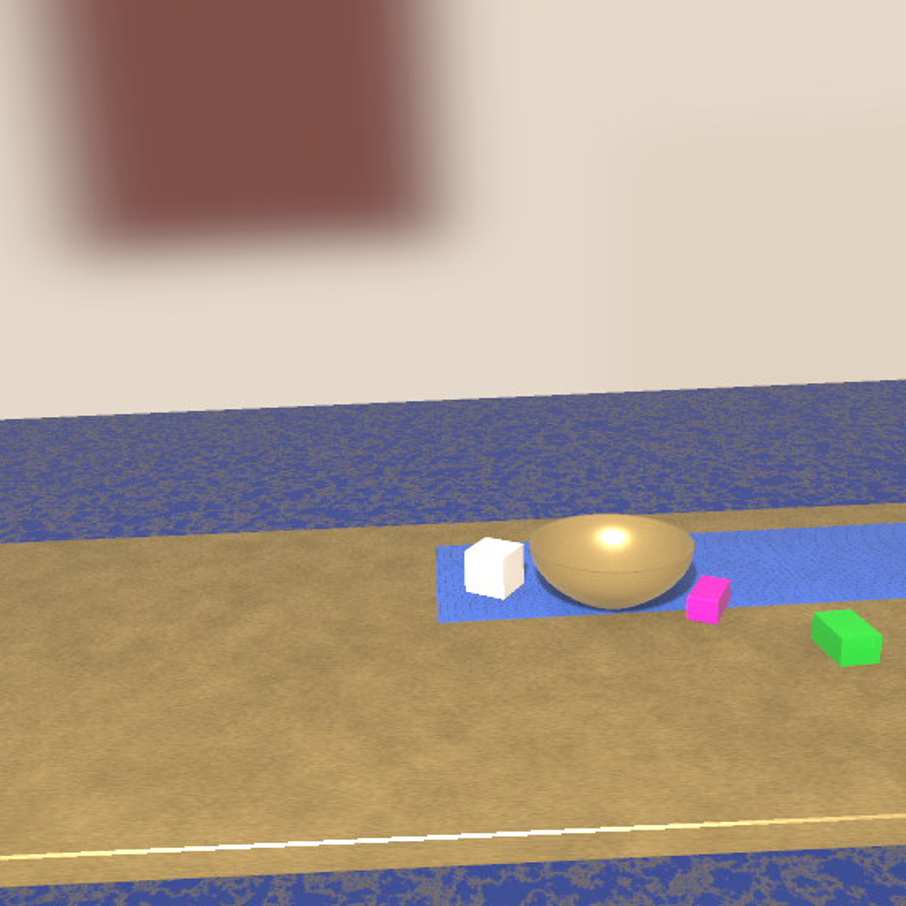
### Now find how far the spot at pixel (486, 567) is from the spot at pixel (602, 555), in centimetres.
around 17 cm

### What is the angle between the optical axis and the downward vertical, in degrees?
around 74 deg

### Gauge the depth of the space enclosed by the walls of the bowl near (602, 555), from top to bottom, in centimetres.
around 6 cm

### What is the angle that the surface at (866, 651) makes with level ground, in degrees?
around 90 deg

